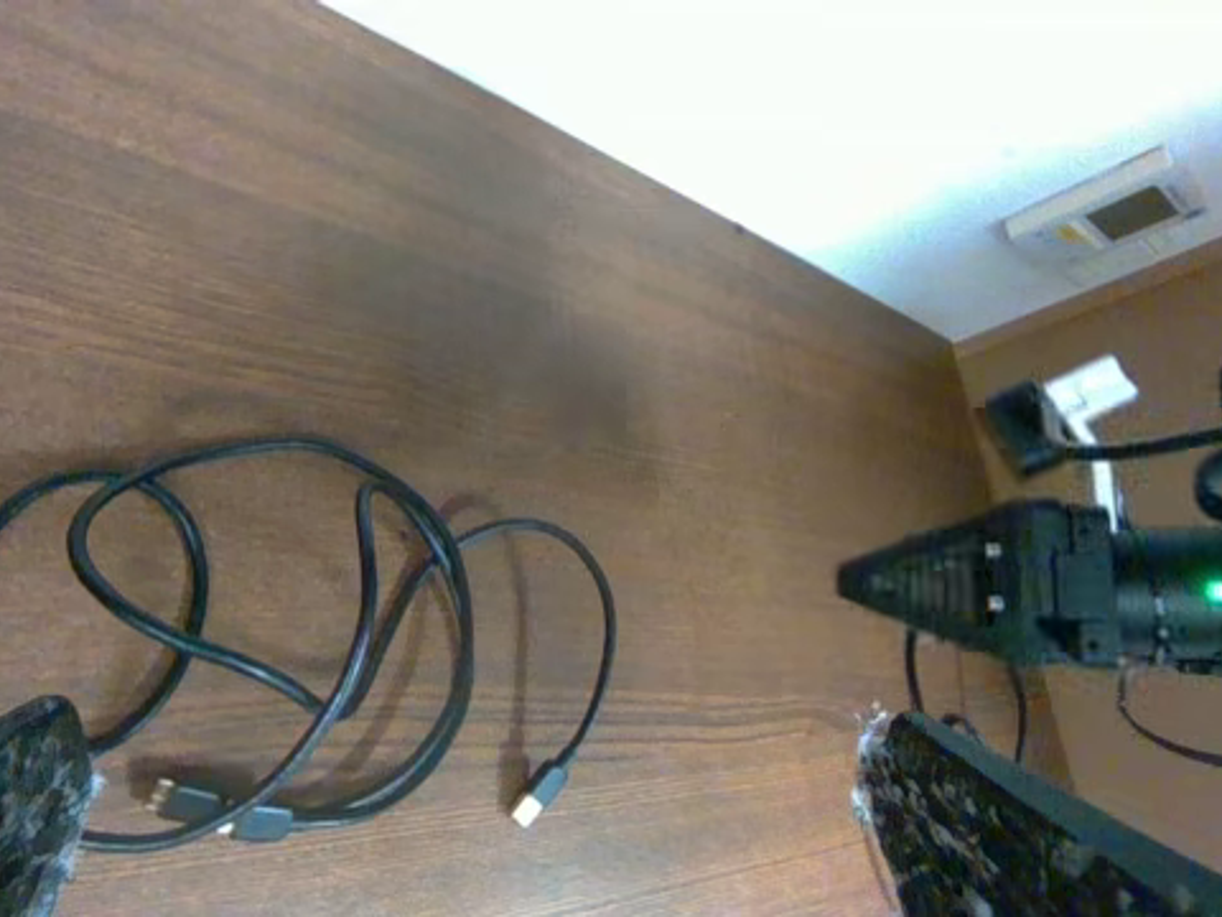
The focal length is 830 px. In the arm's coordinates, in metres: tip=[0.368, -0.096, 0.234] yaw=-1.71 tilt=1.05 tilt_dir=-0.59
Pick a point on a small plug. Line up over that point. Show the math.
Small plug: pixel (543, 785)
Going straight down, the gripper lands at: (41, 803)
Error right in the image ≈ 0.217 m
Error up in the image ≈ 0.016 m
Image right, in the arm's axes = (cos(yaw), sin(yaw)) = (cos(-1.71), sin(-1.71)) = (-0.139, -0.990)
Image up, in the arm's axes = (-sin(yaw), cos(yaw)) = (0.990, -0.139)
Move = error right × image right + error up × image up = 0.217 × (-0.139, -0.990) + 0.016 × (0.990, -0.139) = (-0.014, -0.217) m
Goal = tip + move = (0.368, -0.096) + (-0.014, -0.217) = (0.354, -0.313) m
Length of the move = √((-0.014)² + (-0.217)²) = 0.217 m
Already lined up (within 0.02 m)? 0.217 ≥ 0.02, so no
